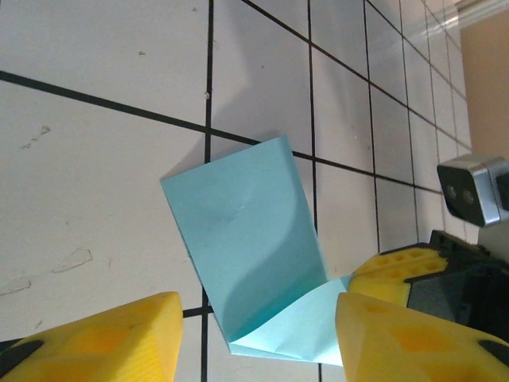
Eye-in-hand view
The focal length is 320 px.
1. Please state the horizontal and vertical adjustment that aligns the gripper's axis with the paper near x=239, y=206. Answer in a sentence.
The gripper should go 1.0 centimetres left and 2.1 centimetres down.
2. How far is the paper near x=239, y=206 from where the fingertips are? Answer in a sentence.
I estimate 10.2 centimetres.
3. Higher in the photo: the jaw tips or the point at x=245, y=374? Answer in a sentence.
The jaw tips are higher in the photo.
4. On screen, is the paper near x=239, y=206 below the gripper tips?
No.
